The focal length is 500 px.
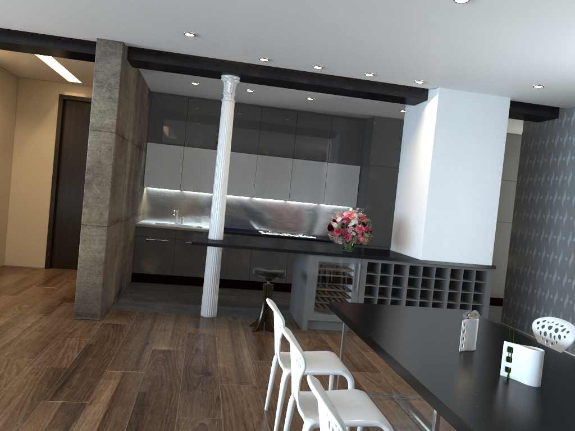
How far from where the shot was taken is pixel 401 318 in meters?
3.61

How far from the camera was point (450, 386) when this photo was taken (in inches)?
89.7

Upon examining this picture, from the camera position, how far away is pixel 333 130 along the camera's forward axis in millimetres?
8444

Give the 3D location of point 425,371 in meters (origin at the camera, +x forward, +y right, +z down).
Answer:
(2.47, 0.69, 0.77)

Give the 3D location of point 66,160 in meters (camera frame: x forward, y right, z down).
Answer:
(8.09, -3.59, -0.89)

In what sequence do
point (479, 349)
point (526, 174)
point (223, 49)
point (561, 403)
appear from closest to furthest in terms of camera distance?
point (561, 403), point (479, 349), point (223, 49), point (526, 174)

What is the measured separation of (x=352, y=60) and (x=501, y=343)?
3.20m

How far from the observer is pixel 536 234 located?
669cm

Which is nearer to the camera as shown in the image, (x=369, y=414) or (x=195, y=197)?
(x=369, y=414)

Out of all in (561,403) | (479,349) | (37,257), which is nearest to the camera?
(561,403)

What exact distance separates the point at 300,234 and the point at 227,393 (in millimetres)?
4682

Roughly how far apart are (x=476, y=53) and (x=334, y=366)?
311 centimetres

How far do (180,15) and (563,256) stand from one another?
17.1ft

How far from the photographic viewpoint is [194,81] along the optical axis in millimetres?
6898

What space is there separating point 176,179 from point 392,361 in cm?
607

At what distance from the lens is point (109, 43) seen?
526 cm

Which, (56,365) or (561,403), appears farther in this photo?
(56,365)

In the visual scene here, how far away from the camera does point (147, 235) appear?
25.0 feet

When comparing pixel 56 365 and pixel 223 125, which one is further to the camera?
pixel 223 125

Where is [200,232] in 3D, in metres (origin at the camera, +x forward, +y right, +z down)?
(7.76, -1.35, 0.26)

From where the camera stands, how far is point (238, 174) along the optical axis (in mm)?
8222

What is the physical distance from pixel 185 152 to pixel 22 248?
3.00 meters

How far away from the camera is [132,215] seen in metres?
7.18
